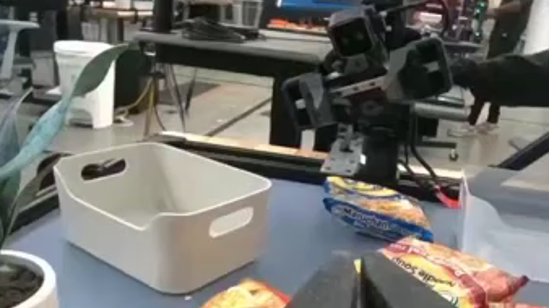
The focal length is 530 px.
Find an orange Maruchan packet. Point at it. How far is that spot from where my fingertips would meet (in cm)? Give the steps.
Where the fingertips would meet: at (358, 273), depth ≈ 11.0 cm
Orange Maruchan packet: at (462, 276), depth ≈ 46.4 cm
Ahead = object depth - fingertip depth = 46.4 - 11.0 = 35.4 cm
Right of the fingertips ≈ 12.4 cm
Down from the fingertips ≈ 6.5 cm
Total distance = √(ahead² + right² + down²) = √(35.4² + 12.4² + 6.5²) = 38.1 cm
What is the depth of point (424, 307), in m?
0.078
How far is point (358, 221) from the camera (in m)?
0.601
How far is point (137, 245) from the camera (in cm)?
46.2
